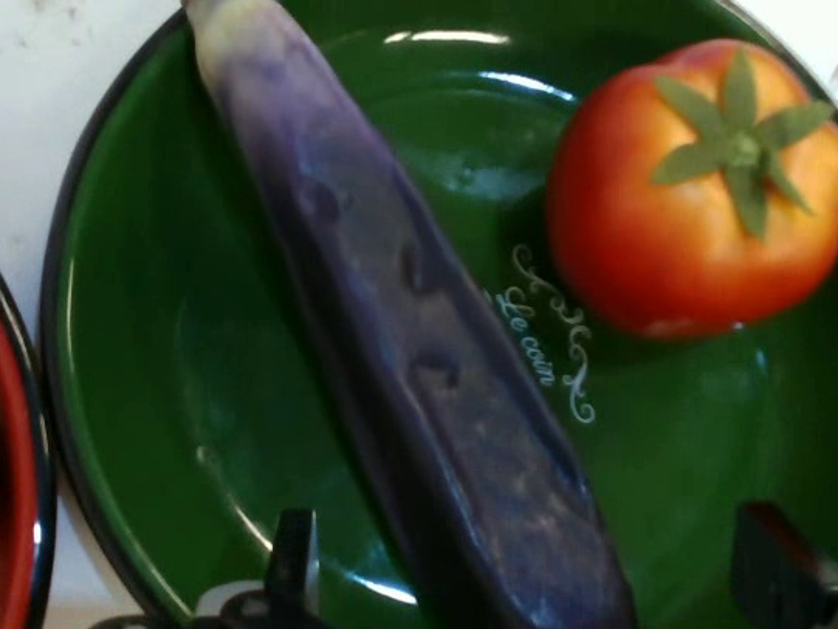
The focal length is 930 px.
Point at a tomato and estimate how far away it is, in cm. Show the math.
Pixel: (668, 259)
Edge pixels: (694, 45), (694, 335)
Span in pixels = 335 - 45 = 290 px
Actual span ~ 7.0 cm
Depth = focal length * actual span / span in pixels = 930 * 7.0 / 290 = 22.4 cm
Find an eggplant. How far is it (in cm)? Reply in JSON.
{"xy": [499, 535], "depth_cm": 21.2}
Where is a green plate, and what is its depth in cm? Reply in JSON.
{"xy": [197, 419], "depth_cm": 24.4}
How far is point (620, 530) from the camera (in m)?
0.25
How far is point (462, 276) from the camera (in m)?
0.23
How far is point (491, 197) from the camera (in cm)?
27.1
